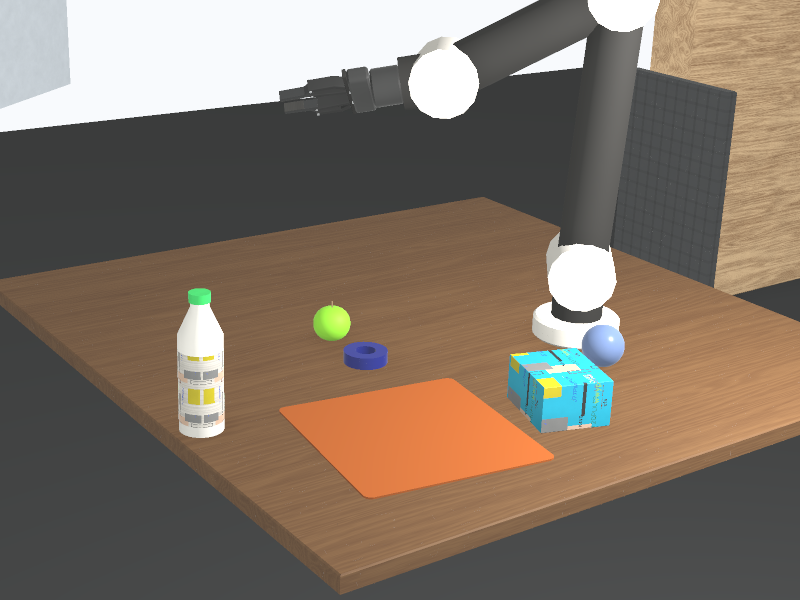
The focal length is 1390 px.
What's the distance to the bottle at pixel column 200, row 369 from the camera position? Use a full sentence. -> The image puts the bottle at pixel column 200, row 369 at a depth of 185 centimetres.
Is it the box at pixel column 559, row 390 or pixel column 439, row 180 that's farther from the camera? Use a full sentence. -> For the box at pixel column 559, row 390 versus pixel column 439, row 180, the deeper object is pixel column 439, row 180.
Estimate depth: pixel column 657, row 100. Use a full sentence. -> Pixel column 657, row 100 has a depth from the camera of 398 centimetres.
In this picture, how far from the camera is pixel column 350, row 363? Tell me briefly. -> The depth at pixel column 350, row 363 is 212 centimetres.
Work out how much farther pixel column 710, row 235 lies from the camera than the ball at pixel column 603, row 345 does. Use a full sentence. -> The depth offset of pixel column 710, row 235 relative to the ball at pixel column 603, row 345 is 178 centimetres.
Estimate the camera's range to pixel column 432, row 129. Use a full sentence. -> The range from the camera to pixel column 432, row 129 is 641 centimetres.
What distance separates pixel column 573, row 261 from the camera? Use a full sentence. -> Pixel column 573, row 261 has a depth from the camera of 218 centimetres.
